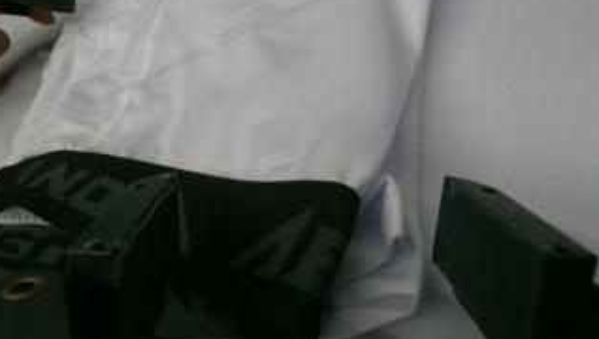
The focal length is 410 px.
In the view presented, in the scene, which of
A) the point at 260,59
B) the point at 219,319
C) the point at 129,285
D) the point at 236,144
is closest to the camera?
the point at 129,285

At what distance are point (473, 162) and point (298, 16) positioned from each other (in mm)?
110

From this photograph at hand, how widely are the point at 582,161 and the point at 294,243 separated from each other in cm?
8.4

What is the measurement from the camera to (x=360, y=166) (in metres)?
0.142

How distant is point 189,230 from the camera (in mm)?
116

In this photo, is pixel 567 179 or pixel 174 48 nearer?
pixel 567 179

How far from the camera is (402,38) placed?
0.553 ft

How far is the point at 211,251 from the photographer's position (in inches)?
4.21

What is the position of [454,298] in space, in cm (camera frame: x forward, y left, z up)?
(10.8, -4.0, -3.3)

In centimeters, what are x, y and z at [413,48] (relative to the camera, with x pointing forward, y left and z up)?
(16.5, -4.4, 4.8)

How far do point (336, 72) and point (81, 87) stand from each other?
148 millimetres

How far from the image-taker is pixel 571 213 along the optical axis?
0.113m

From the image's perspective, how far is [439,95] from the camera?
0.149 meters

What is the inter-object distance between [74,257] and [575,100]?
142mm

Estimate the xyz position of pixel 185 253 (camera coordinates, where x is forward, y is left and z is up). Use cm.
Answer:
(10.6, 3.0, -2.2)

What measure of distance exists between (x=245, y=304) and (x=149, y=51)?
17.4 centimetres

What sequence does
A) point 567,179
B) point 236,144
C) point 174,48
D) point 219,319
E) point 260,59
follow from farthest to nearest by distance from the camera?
point 174,48 → point 260,59 → point 236,144 → point 567,179 → point 219,319

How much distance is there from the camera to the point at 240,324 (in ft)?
0.302

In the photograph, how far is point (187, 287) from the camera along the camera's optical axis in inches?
3.81

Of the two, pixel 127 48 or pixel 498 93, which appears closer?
pixel 498 93

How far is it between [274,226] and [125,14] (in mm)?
197

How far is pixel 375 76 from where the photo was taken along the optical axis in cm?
16.0

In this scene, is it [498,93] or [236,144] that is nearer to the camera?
[498,93]
